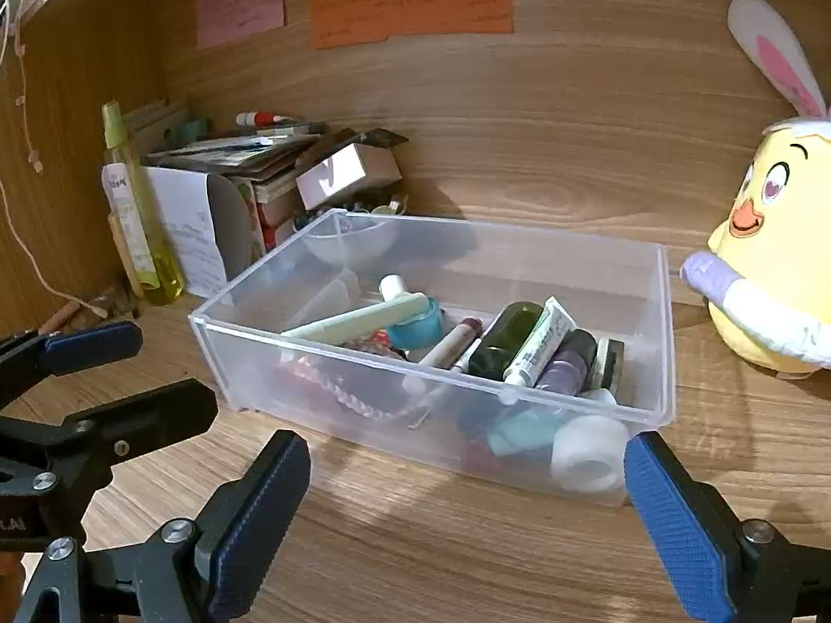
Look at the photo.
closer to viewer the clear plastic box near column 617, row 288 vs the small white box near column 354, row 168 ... The clear plastic box
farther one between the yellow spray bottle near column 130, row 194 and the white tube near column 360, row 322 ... The yellow spray bottle
